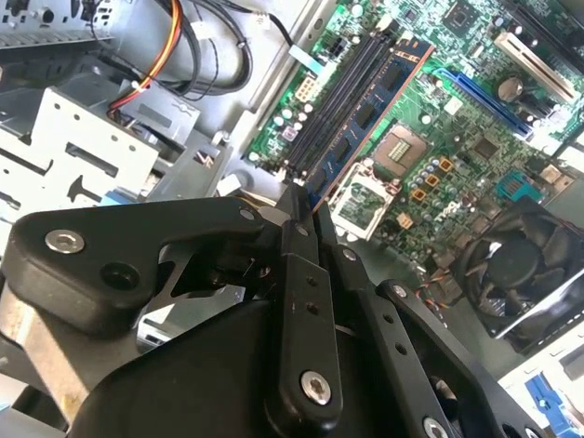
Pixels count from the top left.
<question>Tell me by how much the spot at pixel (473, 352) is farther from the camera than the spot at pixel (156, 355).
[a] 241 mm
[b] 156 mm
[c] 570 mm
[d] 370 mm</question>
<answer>[a] 241 mm</answer>
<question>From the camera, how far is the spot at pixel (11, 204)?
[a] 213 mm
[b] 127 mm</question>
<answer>[a] 213 mm</answer>
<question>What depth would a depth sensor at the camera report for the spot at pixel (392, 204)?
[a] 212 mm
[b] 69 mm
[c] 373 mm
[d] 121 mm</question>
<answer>[c] 373 mm</answer>
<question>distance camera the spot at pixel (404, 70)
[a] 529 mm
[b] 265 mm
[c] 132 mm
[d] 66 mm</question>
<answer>[c] 132 mm</answer>
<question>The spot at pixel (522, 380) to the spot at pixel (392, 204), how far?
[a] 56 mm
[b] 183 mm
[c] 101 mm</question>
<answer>[b] 183 mm</answer>
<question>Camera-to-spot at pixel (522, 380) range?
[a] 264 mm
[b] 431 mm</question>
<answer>[a] 264 mm</answer>
